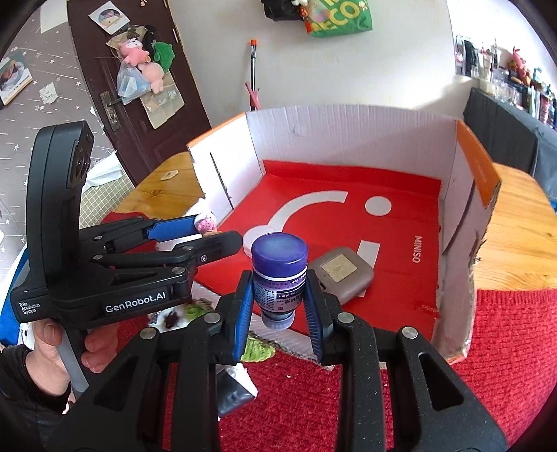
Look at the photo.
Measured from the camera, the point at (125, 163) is 104 cm away.
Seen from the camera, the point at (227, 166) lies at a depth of 27 cm.
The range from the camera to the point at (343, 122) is 23 cm.
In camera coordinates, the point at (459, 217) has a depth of 14 cm.
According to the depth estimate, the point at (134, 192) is 49 cm from the camera.
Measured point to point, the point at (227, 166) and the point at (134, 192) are 39 cm apart.
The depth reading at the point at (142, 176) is 119 cm.
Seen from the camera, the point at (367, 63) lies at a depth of 92 cm.
